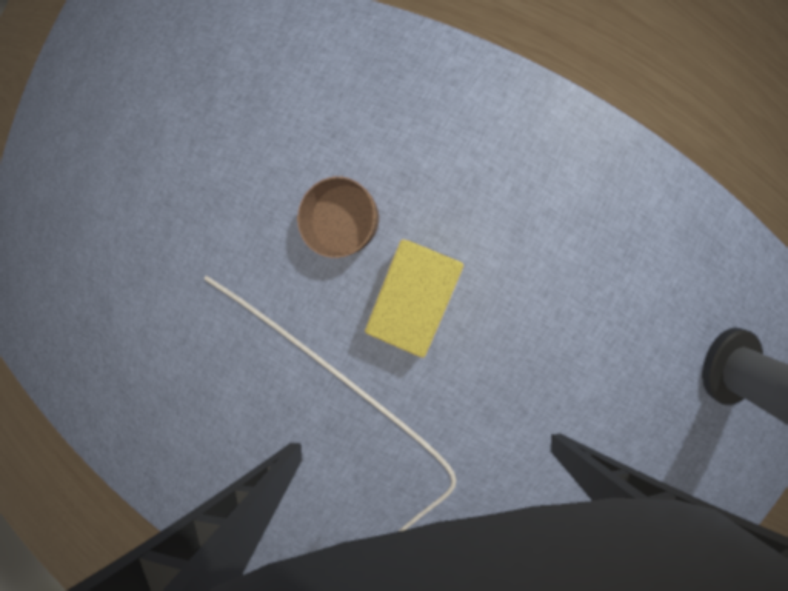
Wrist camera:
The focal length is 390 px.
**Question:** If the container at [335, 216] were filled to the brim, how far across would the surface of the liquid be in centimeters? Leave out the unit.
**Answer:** 7.4

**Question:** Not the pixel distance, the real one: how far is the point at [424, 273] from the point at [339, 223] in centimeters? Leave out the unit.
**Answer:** 10.7

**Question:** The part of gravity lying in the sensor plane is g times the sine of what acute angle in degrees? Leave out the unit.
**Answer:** 12

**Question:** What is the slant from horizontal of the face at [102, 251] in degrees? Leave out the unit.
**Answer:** 0

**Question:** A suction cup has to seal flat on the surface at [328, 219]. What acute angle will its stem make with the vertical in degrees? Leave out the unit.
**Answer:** 0

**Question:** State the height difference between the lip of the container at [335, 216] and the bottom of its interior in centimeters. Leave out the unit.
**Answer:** 3.0

